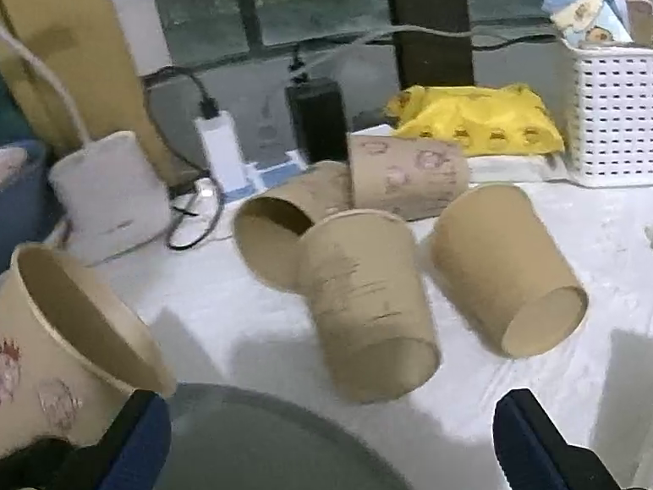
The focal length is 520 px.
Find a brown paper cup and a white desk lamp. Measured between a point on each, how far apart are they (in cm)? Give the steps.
Brown paper cup: at (496, 256), depth ≈ 26.0 cm
White desk lamp: at (115, 200), depth ≈ 45.2 cm
Offset across the image ≈ 28.8 cm
Depth offset = 45.2 - 26.0 = 19.2 cm
Total distance = √(offset across the image² + depth offset²) = √(28.8² + 19.2²) = 34.6 cm
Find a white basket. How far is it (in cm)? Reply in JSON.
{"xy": [622, 96], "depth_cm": 33.5}
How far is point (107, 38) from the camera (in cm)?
40.4
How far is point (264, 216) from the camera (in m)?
0.37
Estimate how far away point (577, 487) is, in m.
0.07
